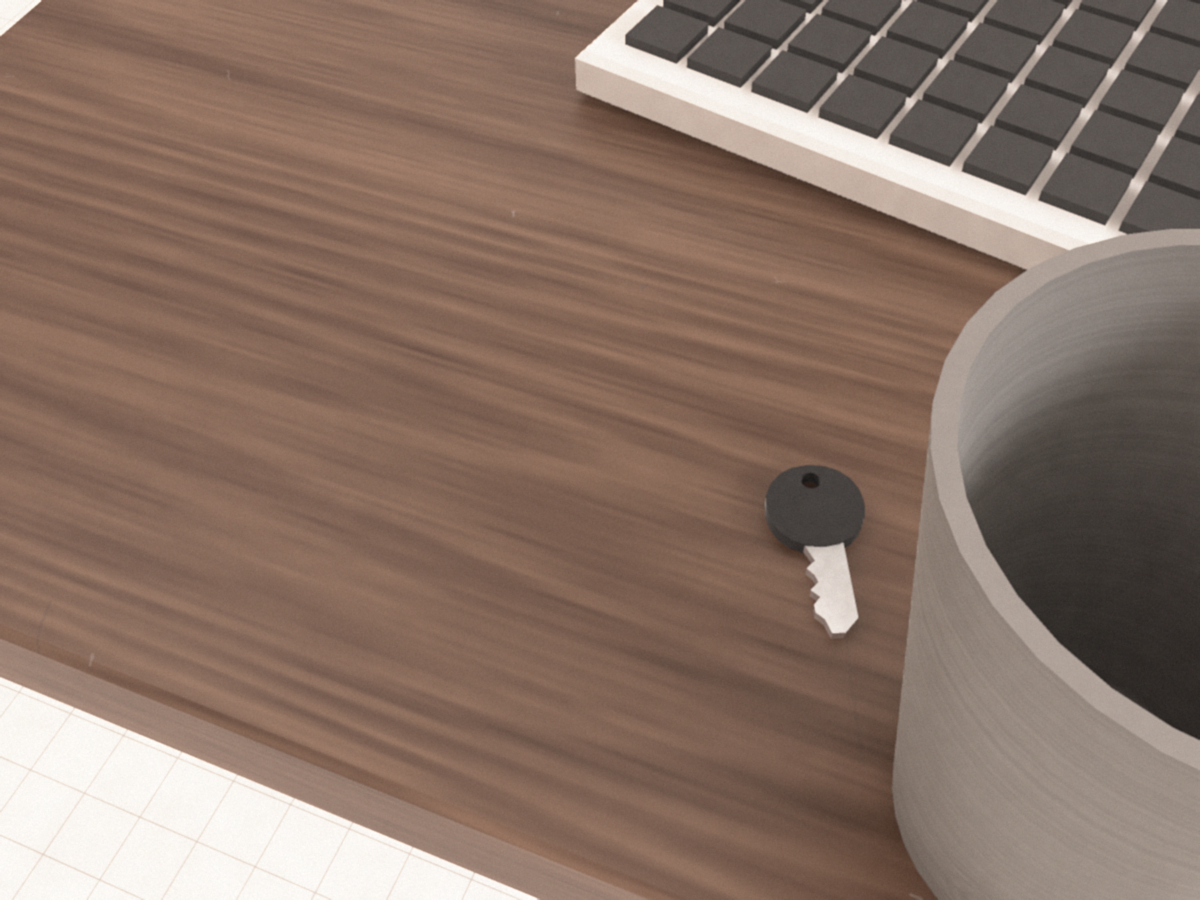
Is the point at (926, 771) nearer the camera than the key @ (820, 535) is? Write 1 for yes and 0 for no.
1
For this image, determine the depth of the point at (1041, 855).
It's about 15.7 centimetres away.
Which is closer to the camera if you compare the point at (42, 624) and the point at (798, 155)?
The point at (42, 624), by the look of it.
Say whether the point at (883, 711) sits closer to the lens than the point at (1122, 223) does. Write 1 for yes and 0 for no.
1
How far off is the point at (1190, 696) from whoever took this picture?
Roughly 21.1 centimetres from the viewpoint.
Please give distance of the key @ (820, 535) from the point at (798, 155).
Around 10.9 centimetres.
